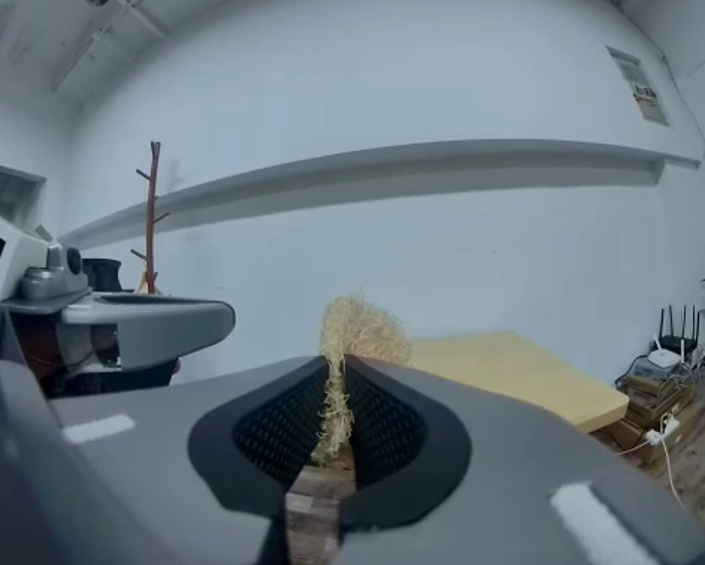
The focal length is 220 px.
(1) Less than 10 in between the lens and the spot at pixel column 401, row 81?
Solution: No
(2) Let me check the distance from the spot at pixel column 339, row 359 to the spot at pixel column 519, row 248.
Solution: Straight line: 39.2 in.
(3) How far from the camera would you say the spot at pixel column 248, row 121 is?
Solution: 31.0 in.
